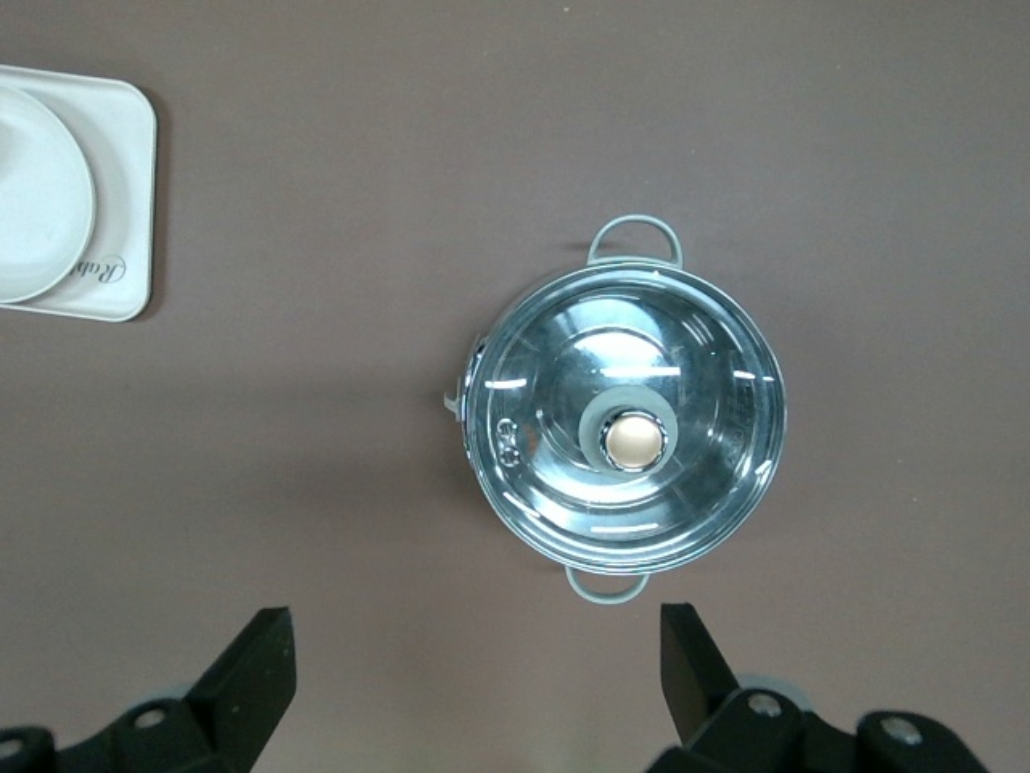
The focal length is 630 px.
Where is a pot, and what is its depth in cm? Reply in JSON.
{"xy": [628, 435], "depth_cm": 42.3}
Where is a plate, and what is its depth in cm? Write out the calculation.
Location: (32, 194)
Edge pixels: (48, 110), (48, 290)
Span in the image = 290 - 110 = 180 px
Real span: about 16.5 cm
Distance = focal length * real span / span in the image = 630 * 16.5 / 180 = 57.8 cm
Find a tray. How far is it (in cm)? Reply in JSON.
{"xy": [129, 163], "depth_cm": 58.2}
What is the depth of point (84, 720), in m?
0.675
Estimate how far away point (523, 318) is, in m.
0.474
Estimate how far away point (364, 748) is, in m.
0.669
